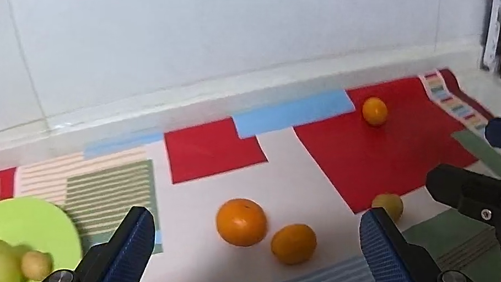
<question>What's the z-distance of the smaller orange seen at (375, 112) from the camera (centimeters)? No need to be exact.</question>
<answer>Approximately 39 centimeters</answer>
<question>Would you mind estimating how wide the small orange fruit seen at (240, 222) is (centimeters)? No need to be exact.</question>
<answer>Approximately 4 centimeters</answer>
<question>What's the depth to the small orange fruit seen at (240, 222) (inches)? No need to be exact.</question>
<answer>Approximately 10 inches</answer>
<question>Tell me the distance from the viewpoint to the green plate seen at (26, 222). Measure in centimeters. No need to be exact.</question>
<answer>Approximately 28 centimeters</answer>
